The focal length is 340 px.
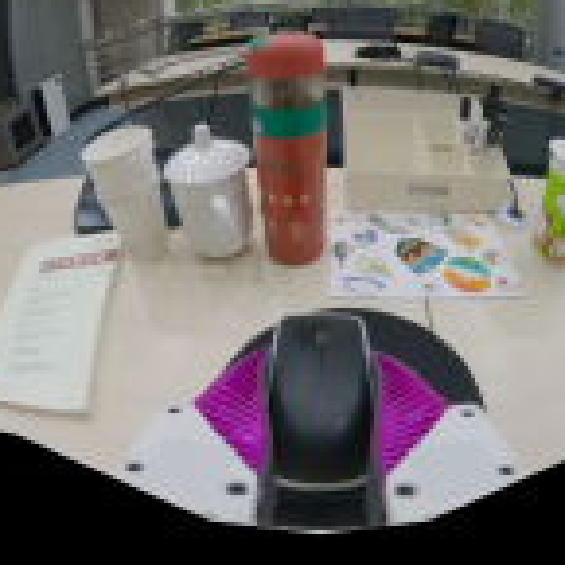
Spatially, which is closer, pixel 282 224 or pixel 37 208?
pixel 282 224

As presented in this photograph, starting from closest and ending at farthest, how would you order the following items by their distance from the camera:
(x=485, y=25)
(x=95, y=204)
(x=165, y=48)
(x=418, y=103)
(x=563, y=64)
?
(x=418, y=103)
(x=95, y=204)
(x=485, y=25)
(x=563, y=64)
(x=165, y=48)

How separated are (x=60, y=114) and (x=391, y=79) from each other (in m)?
3.892

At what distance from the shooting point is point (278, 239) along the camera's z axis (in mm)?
336

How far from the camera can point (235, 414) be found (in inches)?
4.20

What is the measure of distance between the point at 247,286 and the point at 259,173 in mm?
114

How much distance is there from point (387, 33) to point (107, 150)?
248.1 centimetres

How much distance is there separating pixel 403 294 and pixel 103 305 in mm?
305

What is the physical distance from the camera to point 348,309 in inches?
12.10

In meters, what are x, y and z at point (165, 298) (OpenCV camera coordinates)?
(-0.121, 0.019, 0.341)

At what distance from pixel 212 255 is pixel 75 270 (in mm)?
180

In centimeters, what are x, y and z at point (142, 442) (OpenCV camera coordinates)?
(-4.2, 4.9, 8.6)

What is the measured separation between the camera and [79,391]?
25.0cm

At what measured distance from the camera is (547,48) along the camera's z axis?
7.285 ft

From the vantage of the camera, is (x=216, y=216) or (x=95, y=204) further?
(x=95, y=204)

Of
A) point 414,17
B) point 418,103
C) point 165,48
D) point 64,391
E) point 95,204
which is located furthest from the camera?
point 165,48

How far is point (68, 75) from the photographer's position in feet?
10.986

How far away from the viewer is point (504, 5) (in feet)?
9.414

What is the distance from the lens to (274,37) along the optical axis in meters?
0.220

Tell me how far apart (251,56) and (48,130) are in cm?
421.3

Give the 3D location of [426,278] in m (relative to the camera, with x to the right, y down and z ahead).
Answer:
(0.146, -0.001, 0.328)

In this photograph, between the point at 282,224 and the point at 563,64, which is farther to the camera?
the point at 563,64

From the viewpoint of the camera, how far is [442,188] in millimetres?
377
